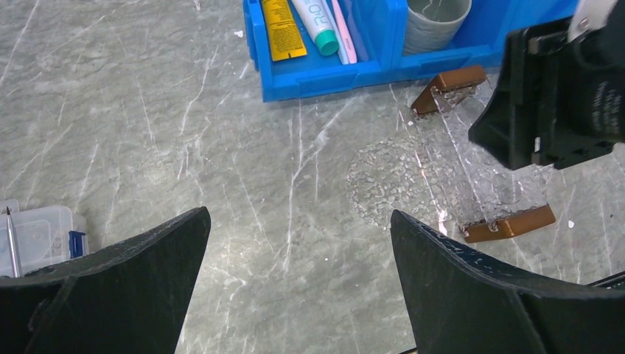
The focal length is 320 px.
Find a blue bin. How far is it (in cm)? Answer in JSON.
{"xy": [311, 75], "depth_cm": 37.0}
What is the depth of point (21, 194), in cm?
34.3
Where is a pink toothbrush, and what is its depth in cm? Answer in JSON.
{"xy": [346, 38], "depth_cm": 42.7}
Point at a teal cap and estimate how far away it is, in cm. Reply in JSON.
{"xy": [326, 42], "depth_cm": 40.4}
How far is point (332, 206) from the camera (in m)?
0.38
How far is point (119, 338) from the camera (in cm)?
8.1
